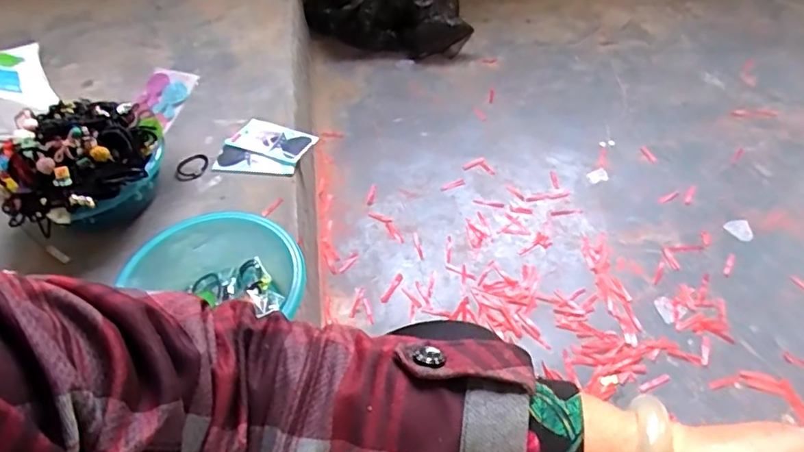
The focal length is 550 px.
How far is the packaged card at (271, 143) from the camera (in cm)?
90.7
